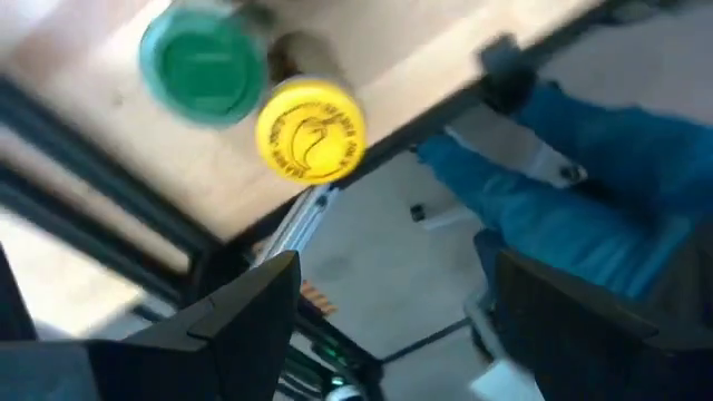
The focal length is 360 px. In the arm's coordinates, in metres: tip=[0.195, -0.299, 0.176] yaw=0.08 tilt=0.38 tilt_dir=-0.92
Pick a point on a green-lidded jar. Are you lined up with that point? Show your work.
Green-lidded jar: at (203, 65)
Where the gripper would land: (349, 154)
Gap right in the image ~ -0.054 m
Gap up in the image ~ 0.041 m
Image right, in the arm's axes = (cos(yaw), sin(yaw)) = (cos(0.08), sin(0.08)) = (0.997, 0.080)
Image up, in the arm's axes = (-sin(yaw), cos(yaw)) = (-0.080, 0.997)
Move = gap right * image right + gap up * image up = -0.054 * (0.997, 0.080) + 0.041 * (-0.080, 0.997) = (-0.057, 0.037) m
Target = tip + move = (0.195, -0.299) + (-0.057, 0.037) = (0.138, -0.262) m
Length of the move = sqrt((-0.057)**2 + 0.037**2) = 0.068 m
Lined up (within 0.02 m)? 0.068 >= 0.02, so no
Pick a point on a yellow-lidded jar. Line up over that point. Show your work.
Yellow-lidded jar: at (310, 129)
Where the gripper would land: (349, 154)
Gap right in the image ~ -0.017 m
Gap up in the image ~ 0.012 m
Image right, in the arm's axes = (cos(yaw), sin(yaw)) = (cos(0.08), sin(0.08)) = (0.997, 0.080)
Image up, in the arm's axes = (-sin(yaw), cos(yaw)) = (-0.080, 0.997)
Move = gap right * image right + gap up * image up = -0.017 * (0.997, 0.080) + 0.012 * (-0.080, 0.997) = (-0.018, 0.011) m
Target = tip + move = (0.195, -0.299) + (-0.018, 0.011) = (0.177, -0.288) m
Length of the move = sqrt((-0.018)**2 + 0.011**2) = 0.021 m
Lined up already (within 0.02 m)? 0.021 >= 0.02, so no
